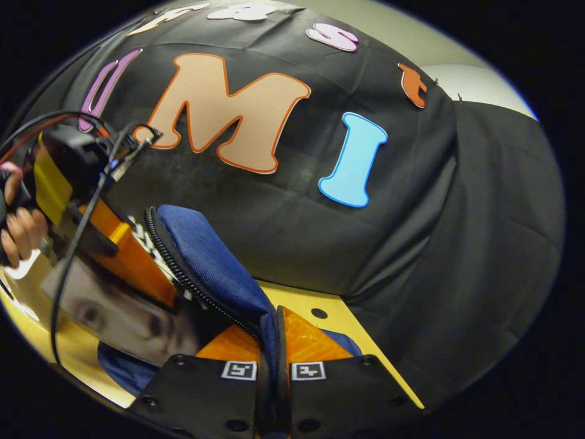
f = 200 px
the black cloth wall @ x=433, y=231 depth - 0.660 m
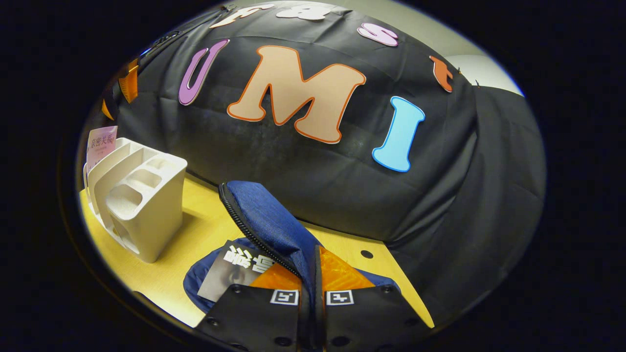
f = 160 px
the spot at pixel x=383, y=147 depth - 0.469 m
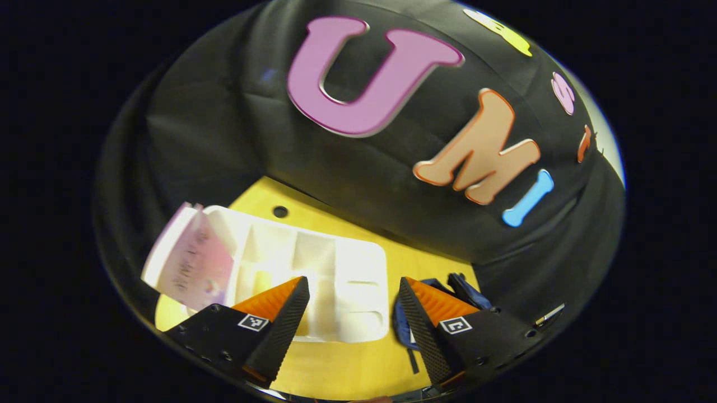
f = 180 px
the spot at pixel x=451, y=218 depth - 0.501 m
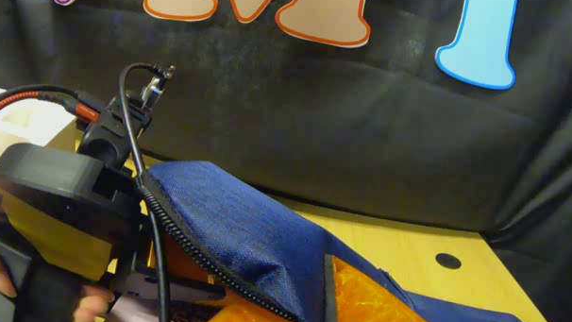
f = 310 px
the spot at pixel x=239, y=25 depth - 0.416 m
